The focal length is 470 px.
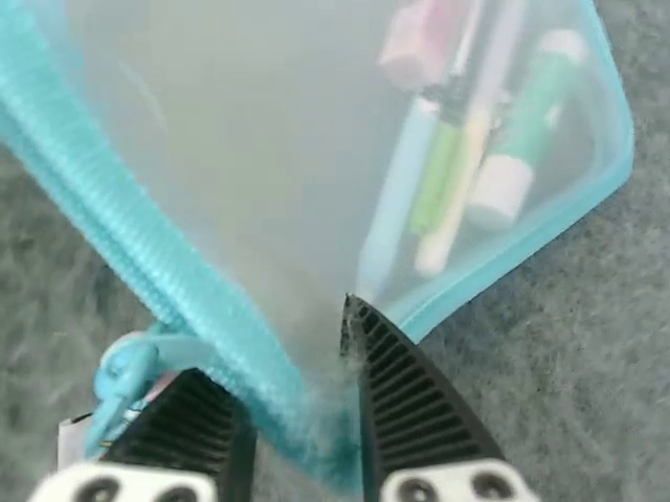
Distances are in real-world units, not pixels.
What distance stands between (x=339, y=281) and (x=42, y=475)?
11.9 centimetres

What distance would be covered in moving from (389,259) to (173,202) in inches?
2.94

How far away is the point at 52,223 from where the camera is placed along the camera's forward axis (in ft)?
0.527

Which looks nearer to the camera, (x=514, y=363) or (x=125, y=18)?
(x=125, y=18)

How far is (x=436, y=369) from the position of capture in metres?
0.101

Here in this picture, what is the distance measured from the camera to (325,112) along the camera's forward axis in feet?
0.535

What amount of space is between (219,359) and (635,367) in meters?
0.180

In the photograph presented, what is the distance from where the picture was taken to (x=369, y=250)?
164mm

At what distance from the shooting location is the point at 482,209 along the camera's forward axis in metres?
0.168

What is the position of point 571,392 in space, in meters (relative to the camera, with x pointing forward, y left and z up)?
(0.192, -0.091, -0.057)

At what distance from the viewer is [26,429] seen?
158mm

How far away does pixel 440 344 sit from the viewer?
18.4 cm

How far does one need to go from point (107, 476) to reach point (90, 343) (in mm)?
105

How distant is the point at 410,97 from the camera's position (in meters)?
0.168

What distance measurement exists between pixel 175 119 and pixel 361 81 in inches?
2.53

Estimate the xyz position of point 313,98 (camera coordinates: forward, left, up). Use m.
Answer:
(0.163, 0.011, 0.053)

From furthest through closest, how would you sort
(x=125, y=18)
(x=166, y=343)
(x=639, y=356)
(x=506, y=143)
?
(x=639, y=356), (x=506, y=143), (x=125, y=18), (x=166, y=343)

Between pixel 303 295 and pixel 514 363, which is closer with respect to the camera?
pixel 303 295

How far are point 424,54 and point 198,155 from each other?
0.285 feet

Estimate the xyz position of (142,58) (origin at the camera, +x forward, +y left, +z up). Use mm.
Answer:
(151, 65, 62)

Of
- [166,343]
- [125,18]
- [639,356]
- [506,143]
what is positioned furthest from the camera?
[639,356]

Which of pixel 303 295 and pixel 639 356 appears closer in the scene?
pixel 303 295

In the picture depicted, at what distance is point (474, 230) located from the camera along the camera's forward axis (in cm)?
16.9
